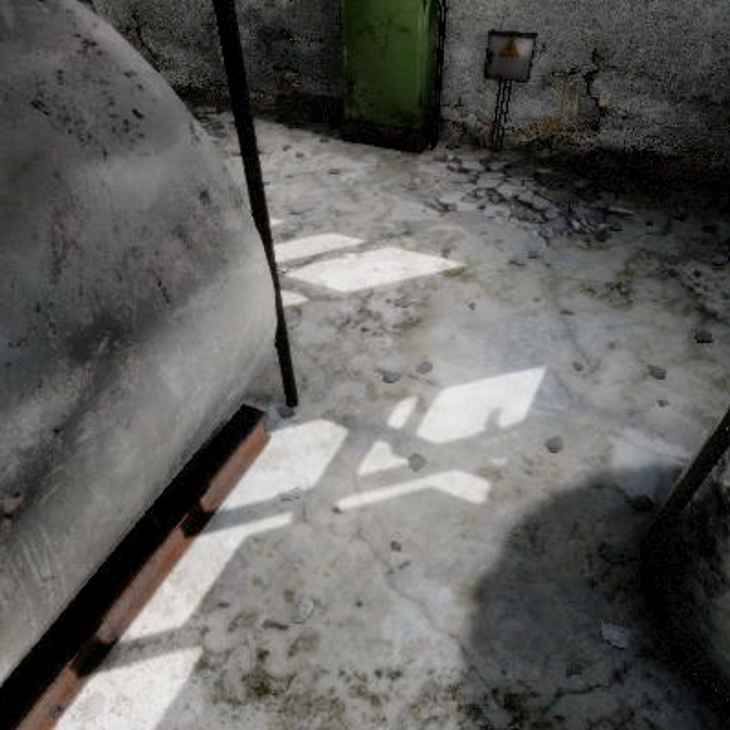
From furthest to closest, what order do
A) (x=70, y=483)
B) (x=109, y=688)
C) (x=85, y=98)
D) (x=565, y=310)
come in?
(x=565, y=310), (x=109, y=688), (x=85, y=98), (x=70, y=483)

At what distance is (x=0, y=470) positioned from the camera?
8.18 feet

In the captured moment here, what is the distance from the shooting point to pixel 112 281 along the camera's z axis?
2.96 m

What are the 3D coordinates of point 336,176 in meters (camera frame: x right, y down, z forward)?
(-0.48, -2.83, 9.23)

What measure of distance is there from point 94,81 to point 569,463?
4576 mm

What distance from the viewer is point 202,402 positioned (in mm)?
3769

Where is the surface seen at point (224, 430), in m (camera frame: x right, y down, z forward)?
(-1.28, 0.60, 5.18)

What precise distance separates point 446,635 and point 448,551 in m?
0.69

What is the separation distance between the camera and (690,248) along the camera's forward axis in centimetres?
758

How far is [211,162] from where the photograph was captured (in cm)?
354

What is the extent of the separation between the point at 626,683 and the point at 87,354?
13.3ft

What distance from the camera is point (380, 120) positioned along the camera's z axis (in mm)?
9602

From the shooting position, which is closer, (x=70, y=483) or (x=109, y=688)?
(x=70, y=483)

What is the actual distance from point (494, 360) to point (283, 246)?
332 centimetres

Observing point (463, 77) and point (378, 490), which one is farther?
point (463, 77)

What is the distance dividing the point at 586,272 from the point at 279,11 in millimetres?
6460

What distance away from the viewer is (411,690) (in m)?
3.95

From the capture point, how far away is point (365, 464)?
5.34m

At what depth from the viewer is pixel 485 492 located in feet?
16.8

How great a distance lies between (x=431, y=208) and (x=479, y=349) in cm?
287

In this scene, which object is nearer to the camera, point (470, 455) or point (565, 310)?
point (470, 455)

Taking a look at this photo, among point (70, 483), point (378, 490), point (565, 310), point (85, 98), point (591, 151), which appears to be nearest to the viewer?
point (70, 483)

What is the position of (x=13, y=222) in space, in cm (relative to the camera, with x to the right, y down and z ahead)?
(-162, -65, 263)
